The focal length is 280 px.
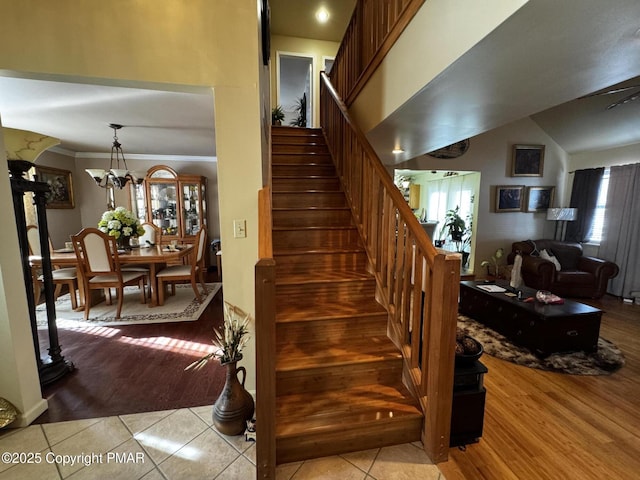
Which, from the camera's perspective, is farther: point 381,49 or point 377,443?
point 381,49

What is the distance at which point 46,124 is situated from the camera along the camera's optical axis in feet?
11.4

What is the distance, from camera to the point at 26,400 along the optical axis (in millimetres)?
1738

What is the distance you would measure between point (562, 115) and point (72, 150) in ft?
27.7

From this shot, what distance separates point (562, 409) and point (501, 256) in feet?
12.8

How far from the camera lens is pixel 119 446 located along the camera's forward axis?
157 cm

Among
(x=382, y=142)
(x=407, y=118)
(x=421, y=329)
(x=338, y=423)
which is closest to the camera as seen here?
(x=338, y=423)

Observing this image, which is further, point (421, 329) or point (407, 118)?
point (407, 118)

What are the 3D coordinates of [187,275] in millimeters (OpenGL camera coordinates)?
(-1764, -473, -3760)

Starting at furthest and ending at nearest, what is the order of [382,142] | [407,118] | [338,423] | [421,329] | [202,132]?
[202,132], [382,142], [407,118], [421,329], [338,423]

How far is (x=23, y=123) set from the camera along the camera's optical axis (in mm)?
3420

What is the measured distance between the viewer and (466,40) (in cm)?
132

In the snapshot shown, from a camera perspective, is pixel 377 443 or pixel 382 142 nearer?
pixel 377 443

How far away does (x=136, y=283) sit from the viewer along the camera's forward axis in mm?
3736

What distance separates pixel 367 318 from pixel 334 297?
12.3 inches

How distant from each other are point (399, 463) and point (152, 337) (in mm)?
2560

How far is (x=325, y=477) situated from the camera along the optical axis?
139cm

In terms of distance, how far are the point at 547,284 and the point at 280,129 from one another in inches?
182

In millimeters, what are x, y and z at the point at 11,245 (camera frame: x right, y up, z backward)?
(-1792, -32, -1641)

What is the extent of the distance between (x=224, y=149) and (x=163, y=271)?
2.69 metres

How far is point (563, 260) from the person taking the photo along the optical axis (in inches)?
186

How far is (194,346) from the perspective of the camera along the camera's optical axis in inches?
106

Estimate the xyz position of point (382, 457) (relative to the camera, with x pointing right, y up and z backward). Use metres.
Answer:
(0.33, -1.16, -1.50)
